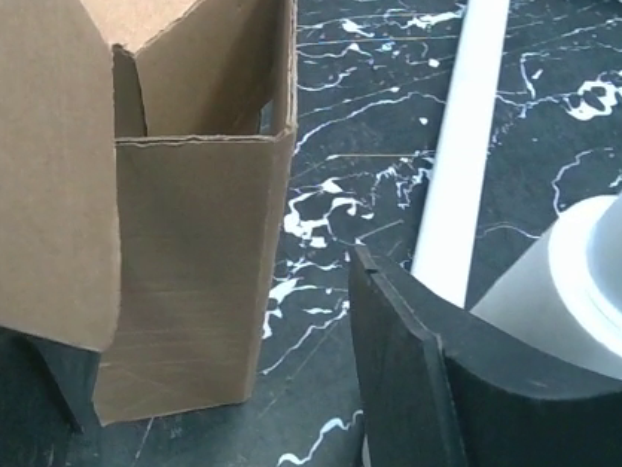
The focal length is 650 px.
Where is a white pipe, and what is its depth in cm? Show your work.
Position in the image: (454, 194)
Opposite edges: (442, 116), (492, 125)
Span in pixels = √((492 − 442)² + (125 − 116)²) = 51 px
Physical span ≈ 2.5 cm
Distance = focal length × physical span ÷ span in pixels = 650 × 2.5 ÷ 51 = 31.9 cm
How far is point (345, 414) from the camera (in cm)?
26.7
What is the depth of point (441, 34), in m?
0.408
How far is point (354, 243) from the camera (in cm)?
31.5
